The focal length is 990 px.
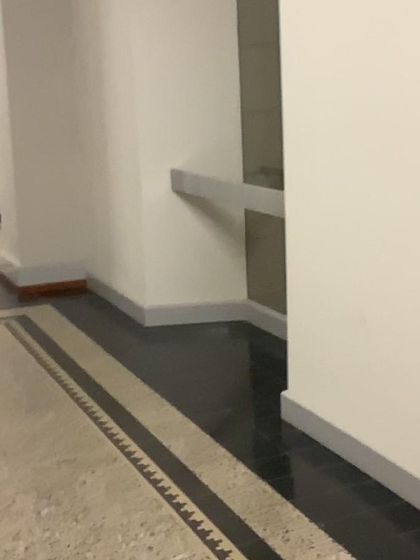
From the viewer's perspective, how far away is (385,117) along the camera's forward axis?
337 cm

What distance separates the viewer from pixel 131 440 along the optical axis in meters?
4.16

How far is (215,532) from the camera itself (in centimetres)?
334

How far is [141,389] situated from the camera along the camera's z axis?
15.6ft

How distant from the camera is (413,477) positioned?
345cm

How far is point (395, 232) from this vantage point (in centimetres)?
340

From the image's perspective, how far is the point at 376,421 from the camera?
366cm

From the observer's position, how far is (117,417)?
4422 millimetres
